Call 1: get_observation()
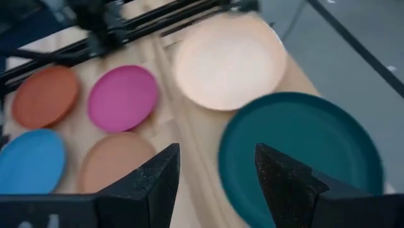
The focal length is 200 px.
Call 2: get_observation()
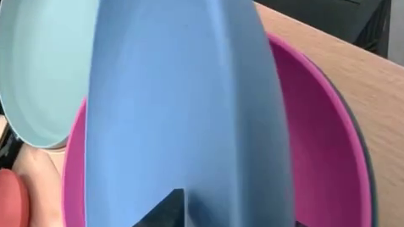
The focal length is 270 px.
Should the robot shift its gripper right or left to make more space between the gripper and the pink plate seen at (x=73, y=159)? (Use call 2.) Right.
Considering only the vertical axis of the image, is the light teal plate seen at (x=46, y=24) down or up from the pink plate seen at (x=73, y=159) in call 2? Up.
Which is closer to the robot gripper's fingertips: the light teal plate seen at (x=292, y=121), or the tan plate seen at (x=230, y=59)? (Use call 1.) The light teal plate.
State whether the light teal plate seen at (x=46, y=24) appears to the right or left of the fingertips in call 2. Left.
